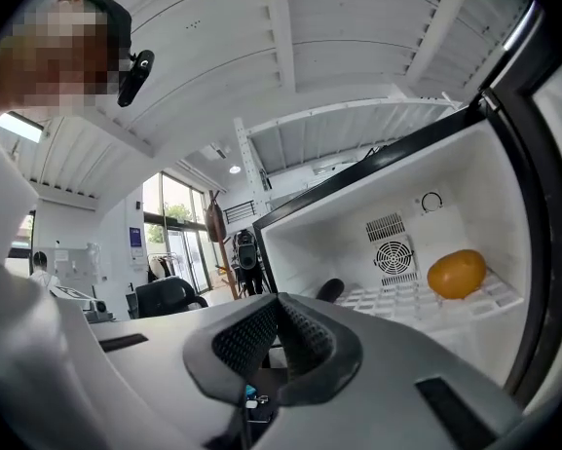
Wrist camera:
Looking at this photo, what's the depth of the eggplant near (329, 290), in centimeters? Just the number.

30.7

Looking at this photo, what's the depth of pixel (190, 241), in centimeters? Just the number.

477.5

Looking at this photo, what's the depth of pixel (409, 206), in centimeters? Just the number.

26.8

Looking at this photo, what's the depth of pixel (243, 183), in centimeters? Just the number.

657.1

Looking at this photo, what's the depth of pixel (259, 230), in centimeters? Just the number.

29.9

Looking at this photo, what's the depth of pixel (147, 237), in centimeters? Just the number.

306.3

